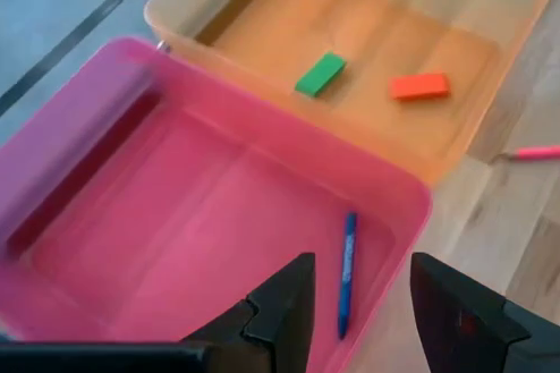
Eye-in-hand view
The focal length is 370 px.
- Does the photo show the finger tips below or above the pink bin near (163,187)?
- Below.
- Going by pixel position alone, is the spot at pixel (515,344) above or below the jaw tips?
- Below.
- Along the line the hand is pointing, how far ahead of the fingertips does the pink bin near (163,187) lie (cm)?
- 17.9 centimeters.
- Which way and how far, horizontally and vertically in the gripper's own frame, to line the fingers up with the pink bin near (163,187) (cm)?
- Left 14.6 centimeters / down 2.8 centimeters.
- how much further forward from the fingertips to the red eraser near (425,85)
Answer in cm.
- 21.9 centimeters.
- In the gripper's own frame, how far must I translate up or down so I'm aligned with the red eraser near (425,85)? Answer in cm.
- Up 4.7 centimeters.
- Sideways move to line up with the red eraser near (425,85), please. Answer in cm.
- Right 6.2 centimeters.
